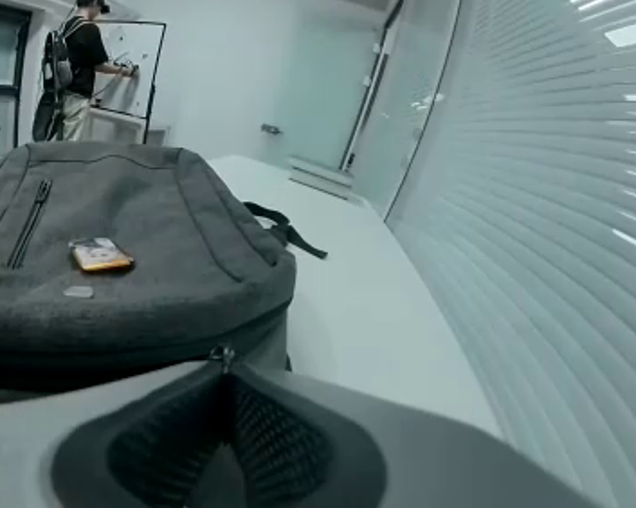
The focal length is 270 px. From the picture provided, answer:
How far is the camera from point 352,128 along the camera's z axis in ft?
8.671

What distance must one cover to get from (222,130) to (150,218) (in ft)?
9.335

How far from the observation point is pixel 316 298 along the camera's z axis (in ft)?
1.144

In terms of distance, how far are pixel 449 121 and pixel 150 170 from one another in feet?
2.343

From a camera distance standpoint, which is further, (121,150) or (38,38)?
(38,38)

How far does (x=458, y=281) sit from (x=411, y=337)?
7.38 inches

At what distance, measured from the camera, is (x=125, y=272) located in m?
0.183

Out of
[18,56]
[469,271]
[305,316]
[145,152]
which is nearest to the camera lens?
[305,316]

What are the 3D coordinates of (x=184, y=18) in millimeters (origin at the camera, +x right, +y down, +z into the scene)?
(-1300, -2654, 2137)

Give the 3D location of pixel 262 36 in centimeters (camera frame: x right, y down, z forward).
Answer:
(-43.6, -223.6, 228.2)

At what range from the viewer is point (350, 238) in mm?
626

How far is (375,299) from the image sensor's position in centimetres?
42.0

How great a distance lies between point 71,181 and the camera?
0.242 meters

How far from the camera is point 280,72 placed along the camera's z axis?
243.1cm

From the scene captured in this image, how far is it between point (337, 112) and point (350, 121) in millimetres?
154

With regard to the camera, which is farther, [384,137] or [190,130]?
[190,130]

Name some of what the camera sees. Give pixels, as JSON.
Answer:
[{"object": "person", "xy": [78, 67]}]

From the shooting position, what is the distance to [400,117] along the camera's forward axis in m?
1.076
